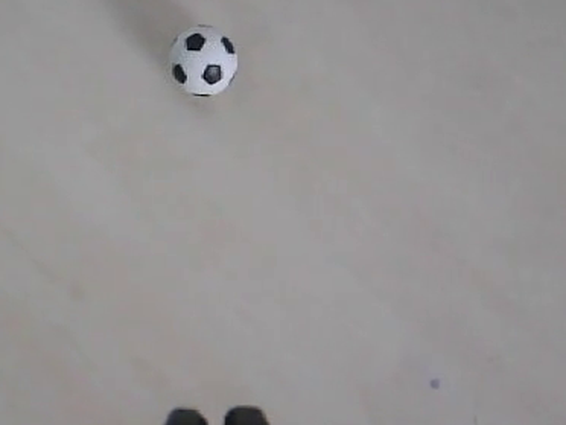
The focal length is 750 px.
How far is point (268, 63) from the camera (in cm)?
40.5
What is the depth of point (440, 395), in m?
0.35
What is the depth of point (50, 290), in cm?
38.5
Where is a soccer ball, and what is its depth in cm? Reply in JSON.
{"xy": [203, 52], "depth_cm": 37.2}
